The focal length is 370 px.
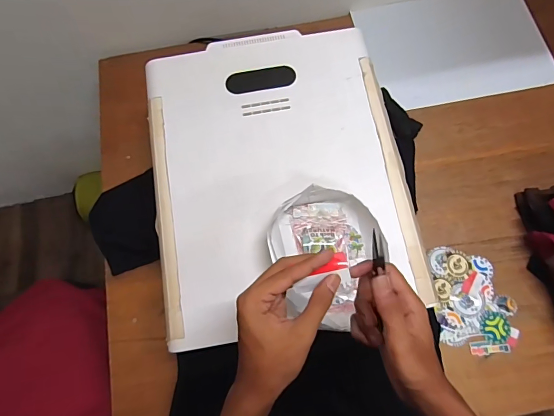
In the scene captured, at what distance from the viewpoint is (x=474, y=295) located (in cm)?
69.5

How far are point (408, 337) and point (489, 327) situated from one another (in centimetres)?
44.2

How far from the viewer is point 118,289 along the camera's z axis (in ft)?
2.341

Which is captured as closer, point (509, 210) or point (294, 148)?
point (294, 148)

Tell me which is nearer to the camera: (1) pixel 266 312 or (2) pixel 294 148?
(1) pixel 266 312

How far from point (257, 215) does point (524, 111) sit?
65.6 centimetres

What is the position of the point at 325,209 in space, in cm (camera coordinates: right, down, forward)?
(7.5, 0.2, 57.6)

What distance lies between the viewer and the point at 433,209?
0.762 m

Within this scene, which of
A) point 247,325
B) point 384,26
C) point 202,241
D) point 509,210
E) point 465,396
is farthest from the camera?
point 384,26

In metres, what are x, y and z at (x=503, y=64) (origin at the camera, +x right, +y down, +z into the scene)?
(0.536, -0.339, 0.881)

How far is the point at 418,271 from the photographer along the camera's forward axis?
55.8 centimetres

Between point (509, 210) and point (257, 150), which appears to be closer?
point (257, 150)

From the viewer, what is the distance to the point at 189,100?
25.45 inches

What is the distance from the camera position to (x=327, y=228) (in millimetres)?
563

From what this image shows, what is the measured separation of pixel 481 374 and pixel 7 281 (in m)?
1.705

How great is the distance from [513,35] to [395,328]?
85.3cm

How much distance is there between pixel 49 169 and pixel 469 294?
6.261 feet

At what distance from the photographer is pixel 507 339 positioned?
0.676 metres

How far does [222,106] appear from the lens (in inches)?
25.27

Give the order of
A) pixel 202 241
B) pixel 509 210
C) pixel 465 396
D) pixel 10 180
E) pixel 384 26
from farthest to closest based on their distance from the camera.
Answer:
1. pixel 10 180
2. pixel 384 26
3. pixel 509 210
4. pixel 465 396
5. pixel 202 241

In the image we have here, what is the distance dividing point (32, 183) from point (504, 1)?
78.35 inches

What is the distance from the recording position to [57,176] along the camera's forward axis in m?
1.893

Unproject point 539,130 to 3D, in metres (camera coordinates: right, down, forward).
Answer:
(0.561, -0.166, 0.795)
